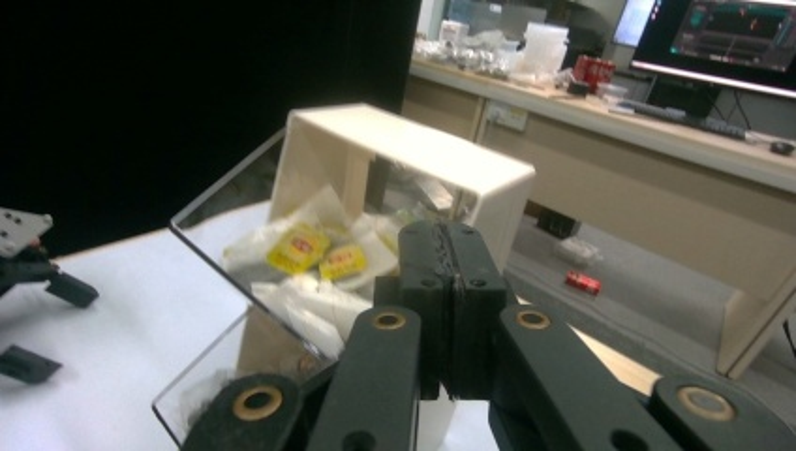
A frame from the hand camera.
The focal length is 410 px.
Query: how wide is one of the yellow packets, more than 2.1 cm? Yes or no?
Result: Yes.
Query: Looking at this photo, what's the depth of the yellow packets?
Result: 24.4 cm.
